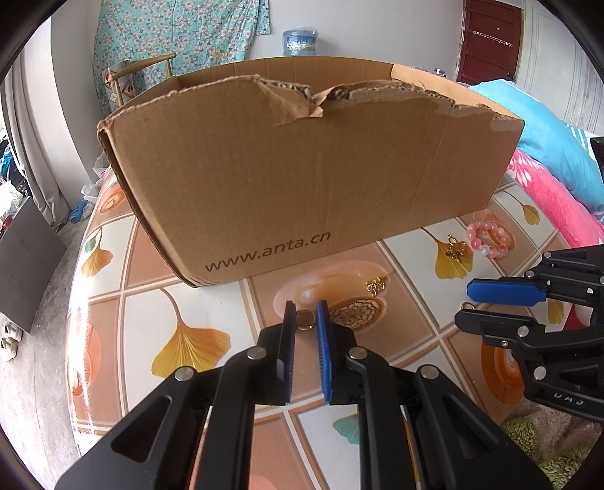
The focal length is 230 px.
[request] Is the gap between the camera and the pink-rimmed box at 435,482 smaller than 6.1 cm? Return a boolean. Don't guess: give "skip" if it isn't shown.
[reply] skip
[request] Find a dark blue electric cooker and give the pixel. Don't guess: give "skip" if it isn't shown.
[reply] skip
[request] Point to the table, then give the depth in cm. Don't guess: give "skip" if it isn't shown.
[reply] 159,271, 15 cm
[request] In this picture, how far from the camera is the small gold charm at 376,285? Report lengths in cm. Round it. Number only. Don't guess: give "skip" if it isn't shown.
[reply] 14
